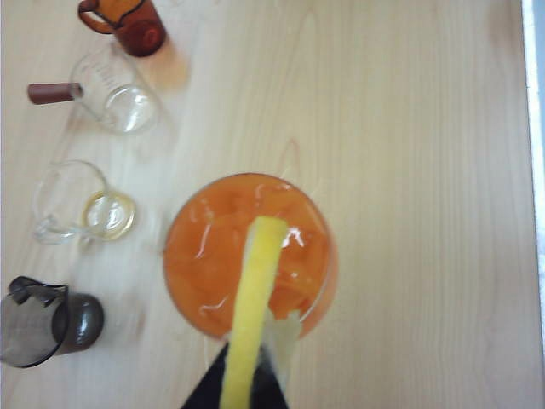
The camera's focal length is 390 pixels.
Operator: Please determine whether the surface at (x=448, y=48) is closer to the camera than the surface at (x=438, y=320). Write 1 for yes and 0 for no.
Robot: 0
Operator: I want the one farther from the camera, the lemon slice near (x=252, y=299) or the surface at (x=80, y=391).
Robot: The surface at (x=80, y=391) is farther.
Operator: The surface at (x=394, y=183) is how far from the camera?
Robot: Roughly 0.356 meters.
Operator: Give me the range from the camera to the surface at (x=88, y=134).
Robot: 0.391 meters from the camera.
